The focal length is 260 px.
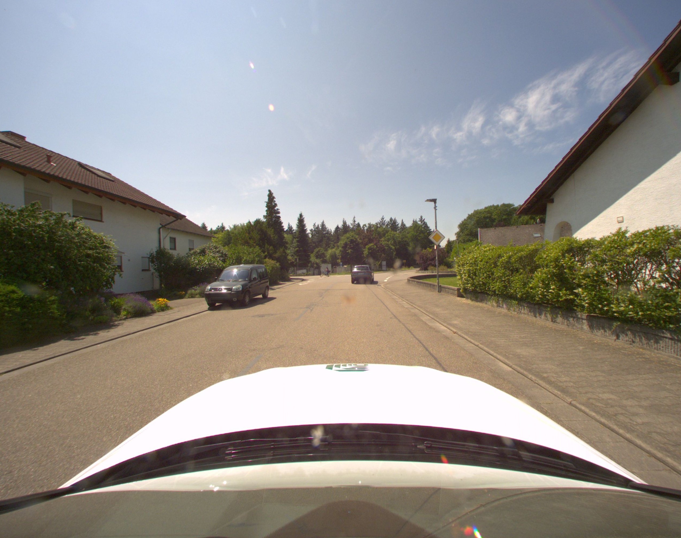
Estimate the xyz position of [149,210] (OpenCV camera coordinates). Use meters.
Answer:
(-12.57, -3.80, 17.22)

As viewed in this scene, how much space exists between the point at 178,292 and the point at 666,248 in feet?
63.3

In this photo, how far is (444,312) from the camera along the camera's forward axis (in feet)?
26.4

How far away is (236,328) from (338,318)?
9.22 feet

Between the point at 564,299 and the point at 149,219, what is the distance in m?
21.3

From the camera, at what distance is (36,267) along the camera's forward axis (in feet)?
21.3

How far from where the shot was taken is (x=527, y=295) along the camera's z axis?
6.62 meters

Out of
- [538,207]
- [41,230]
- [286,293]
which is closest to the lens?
[41,230]

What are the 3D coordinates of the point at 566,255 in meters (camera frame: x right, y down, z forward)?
(5.36, -0.31, 6.13)

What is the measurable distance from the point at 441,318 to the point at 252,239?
26.9 meters

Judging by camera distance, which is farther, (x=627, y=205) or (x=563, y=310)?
(x=627, y=205)

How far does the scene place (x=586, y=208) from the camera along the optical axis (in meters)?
9.23

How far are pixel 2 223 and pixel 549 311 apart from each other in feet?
43.9

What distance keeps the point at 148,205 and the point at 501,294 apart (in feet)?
59.6

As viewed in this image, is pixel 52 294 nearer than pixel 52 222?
Yes

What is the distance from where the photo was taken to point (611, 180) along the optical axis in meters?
8.31

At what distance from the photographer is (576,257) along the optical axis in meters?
5.34

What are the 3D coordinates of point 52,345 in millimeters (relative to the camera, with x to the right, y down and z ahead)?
(-6302, 1649, 5799)

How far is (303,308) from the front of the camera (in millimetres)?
9741

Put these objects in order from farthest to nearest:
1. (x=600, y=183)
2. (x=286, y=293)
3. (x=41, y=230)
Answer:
(x=286, y=293) > (x=600, y=183) > (x=41, y=230)

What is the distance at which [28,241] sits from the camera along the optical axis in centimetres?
648

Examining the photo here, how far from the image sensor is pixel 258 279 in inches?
492

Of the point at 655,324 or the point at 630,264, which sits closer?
the point at 655,324
